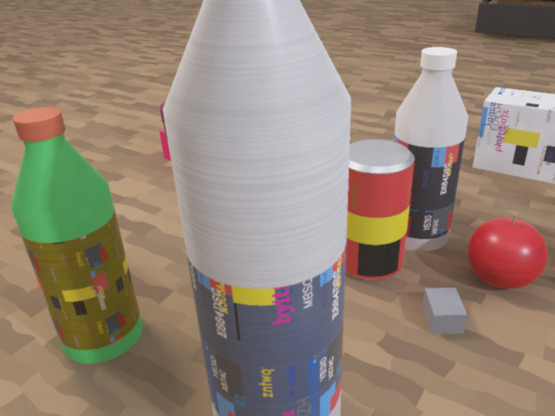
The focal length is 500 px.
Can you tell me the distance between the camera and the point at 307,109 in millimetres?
203

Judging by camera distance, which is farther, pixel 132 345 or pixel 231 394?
pixel 132 345

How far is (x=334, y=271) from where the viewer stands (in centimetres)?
25.4

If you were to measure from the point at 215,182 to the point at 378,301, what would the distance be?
286mm

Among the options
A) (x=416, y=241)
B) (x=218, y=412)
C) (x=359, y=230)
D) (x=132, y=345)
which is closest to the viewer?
(x=218, y=412)

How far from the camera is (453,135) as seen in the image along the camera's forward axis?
0.455m

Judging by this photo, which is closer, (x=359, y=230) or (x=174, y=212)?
(x=359, y=230)

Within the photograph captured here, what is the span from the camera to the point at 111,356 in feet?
1.335

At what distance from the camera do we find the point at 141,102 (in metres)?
0.974

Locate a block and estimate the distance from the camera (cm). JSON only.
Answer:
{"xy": [444, 310], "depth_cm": 41.1}

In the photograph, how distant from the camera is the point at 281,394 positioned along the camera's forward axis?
0.907 ft

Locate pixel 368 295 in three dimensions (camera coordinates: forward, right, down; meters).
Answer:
(0.461, 0.085, 0.081)

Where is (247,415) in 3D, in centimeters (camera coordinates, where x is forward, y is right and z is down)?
(28.9, -1.7, 12.0)

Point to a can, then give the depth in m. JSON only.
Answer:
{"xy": [377, 208], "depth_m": 0.433}

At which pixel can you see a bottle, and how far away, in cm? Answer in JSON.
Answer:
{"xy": [433, 148], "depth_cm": 45.8}

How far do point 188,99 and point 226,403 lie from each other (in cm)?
18.3

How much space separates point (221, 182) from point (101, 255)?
0.632ft

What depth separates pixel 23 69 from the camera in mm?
1234

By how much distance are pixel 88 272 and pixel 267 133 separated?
0.743 ft

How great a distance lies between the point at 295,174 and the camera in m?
0.210
